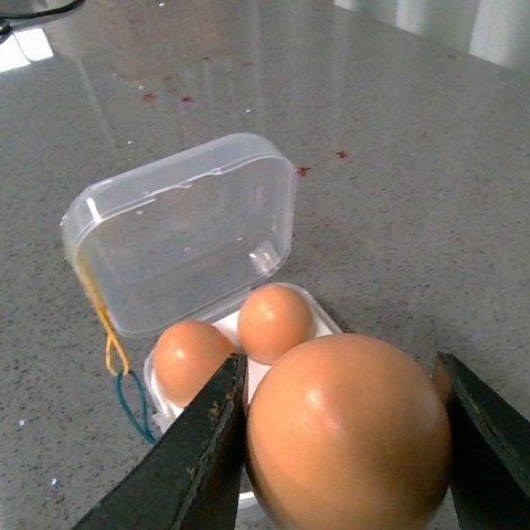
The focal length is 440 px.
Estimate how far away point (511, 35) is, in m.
0.539
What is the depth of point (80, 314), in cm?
30.4
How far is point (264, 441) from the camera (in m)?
0.078
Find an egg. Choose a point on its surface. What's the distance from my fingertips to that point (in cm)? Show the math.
Where the fingertips would meet: pixel (330, 369), depth ≈ 10.0 cm
Egg: pixel (350, 438), depth ≈ 7.2 cm
Ahead = object depth - fingertip depth = 7.2 - 10.0 = -2.8 cm
Right of the fingertips ≈ 0.1 cm
Down from the fingertips ≈ 0.5 cm
Straight-line distance = √(ahead² + right² + down²) = √((-2.8)² + 0.1² + 0.5²) = 2.8 cm
